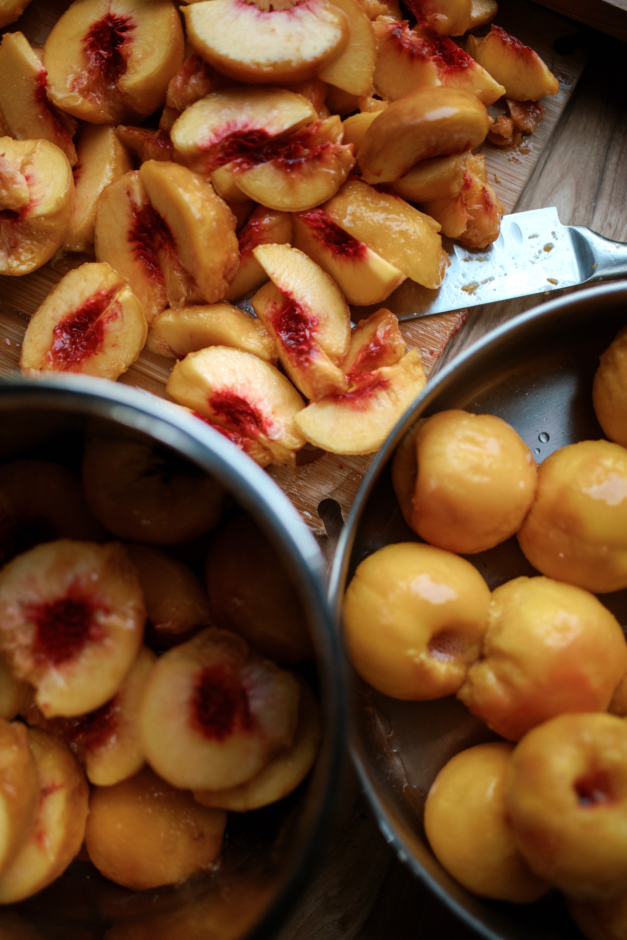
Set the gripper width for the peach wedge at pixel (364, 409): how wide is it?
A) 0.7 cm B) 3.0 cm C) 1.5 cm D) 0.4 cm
B)

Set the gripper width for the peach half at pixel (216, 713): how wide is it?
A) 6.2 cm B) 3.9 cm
A)

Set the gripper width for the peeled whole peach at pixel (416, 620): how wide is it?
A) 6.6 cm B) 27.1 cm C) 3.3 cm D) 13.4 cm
A)

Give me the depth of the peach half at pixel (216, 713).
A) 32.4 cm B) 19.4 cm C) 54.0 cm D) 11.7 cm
A)

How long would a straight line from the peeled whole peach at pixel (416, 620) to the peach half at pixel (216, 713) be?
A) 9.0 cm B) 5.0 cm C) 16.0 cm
A)

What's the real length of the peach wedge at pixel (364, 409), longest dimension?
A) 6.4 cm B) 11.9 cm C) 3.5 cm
A)

